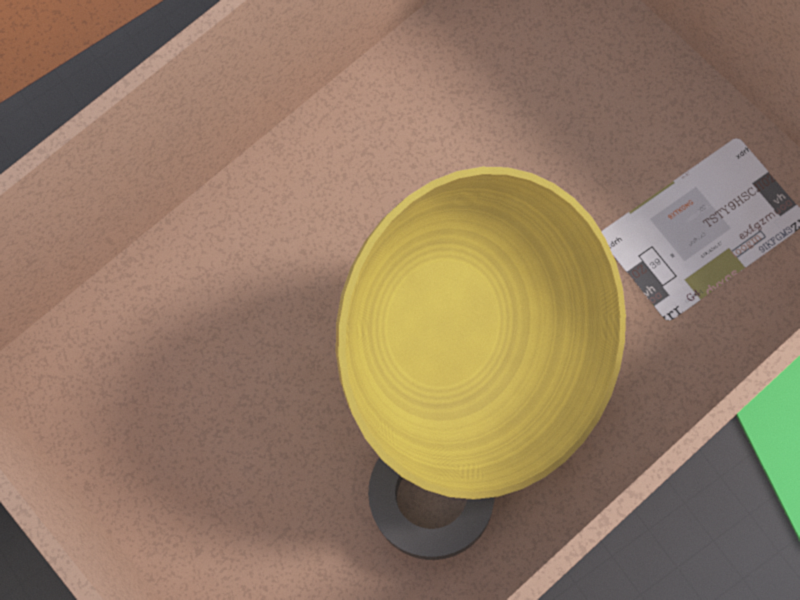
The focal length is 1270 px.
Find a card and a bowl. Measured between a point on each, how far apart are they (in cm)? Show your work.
Card: pixel (702, 229), depth ≈ 60.5 cm
Bowl: pixel (481, 332), depth ≈ 57.3 cm
Difference across the image ≈ 11.8 cm
Depth difference = 60.5 - 57.3 = 3.2 cm
Straight-line distance = sqrt(difference across the image^2 + depth difference^2) = sqrt(11.8^2 + 3.2^2) = 12.2 cm
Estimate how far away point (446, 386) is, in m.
0.567
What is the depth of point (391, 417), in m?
0.545
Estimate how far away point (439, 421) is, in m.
0.562
